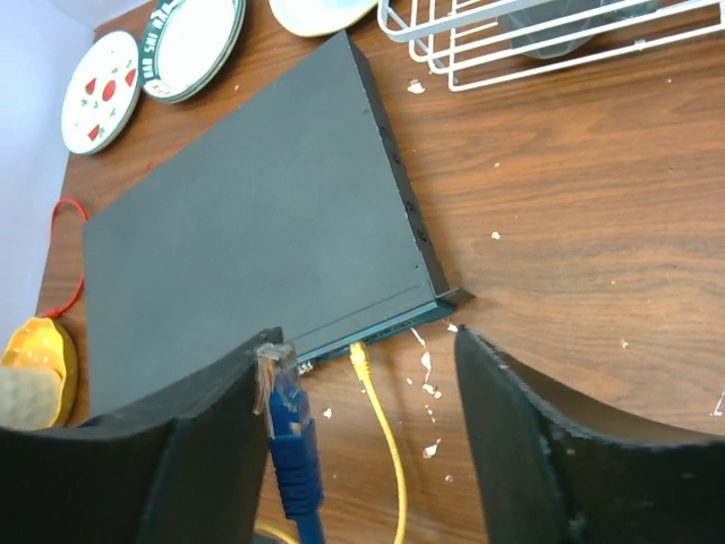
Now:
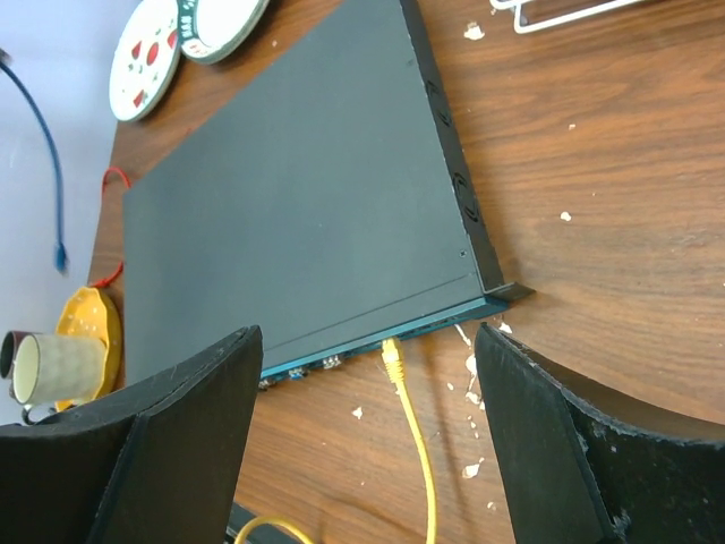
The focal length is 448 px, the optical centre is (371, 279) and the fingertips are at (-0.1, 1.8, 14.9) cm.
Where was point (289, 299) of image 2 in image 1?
[263, 314]
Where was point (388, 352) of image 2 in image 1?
[356, 354]
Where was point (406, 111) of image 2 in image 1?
[364, 151]
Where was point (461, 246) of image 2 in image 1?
[415, 260]
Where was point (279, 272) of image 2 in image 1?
[251, 290]
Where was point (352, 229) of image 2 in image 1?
[320, 250]
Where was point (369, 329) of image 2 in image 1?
[339, 334]
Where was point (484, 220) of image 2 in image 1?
[431, 240]
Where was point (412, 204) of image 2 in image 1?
[373, 228]
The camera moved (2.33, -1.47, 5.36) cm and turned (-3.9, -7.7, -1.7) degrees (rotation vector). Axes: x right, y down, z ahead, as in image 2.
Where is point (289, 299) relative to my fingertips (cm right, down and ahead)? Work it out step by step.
In image 1: (263, 314)
Lens distortion: small
Without the rotation = (263, 314) rotated by (3.9, 7.7, 1.7) degrees = (325, 281)
Shift in x = 325 - 289 = 36 px
Pixels from centre = 325 - 371 = -46 px
Depth = (focal length * move right - pixels from centre * move ahead) / shift = (448 * 2.33 - (-46) * 5.36) / 36 = (1043.84 - (-246.56)) / 36 = 1290.4 / 36 = 35.8 cm
Right of the camera = (x - centre x) * depth / focal length = (289 - 371) * 35.8 / 448 = -6.6 cm
Down from the camera = (y - centre y) * depth / focal length = (299 - 279) * 35.8 / 448 = 1.6 cm
From the fingertips = (right, down, depth) - fingertips = (-6.6, 1.6, 35.8) - (-0.1, 1.8, 14.9) = (-6.5, -0.2, 20.9) cm
If I closed now, would that point be between the fingertips? no
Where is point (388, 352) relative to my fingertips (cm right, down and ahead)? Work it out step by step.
In image 1: (356, 354)
Lens distortion: small
Without the rotation = (356, 354) rotated by (3.9, 7.7, 1.7) degrees = (414, 324)
Shift in y = 324 - 352 = -28 px
Pixels from centre = 324 - 279 = 45 px
Depth = (focal length * move down - pixels from centre * move ahead) / shift = (448 * (-1.47) - 45 * 5.36) / (-28) = (-658.56 - 241.2) / (-28) = -899.76 / (-28) = 32.1 cm
Right of the camera = (x - centre x) * depth / focal length = (388 - 371) * 32.1 / 448 = 1.2 cm
Down from the camera = (y - centre y) * depth / focal length = (352 - 279) * 32.1 / 448 = 5.2 cm
From the fingertips = (right, down, depth) - fingertips = (1.2, 5.2, 32.1) - (-0.1, 1.8, 14.9) = (1.3, 3.4, 17.2) cm
If I closed now, would that point be between the fingertips? no
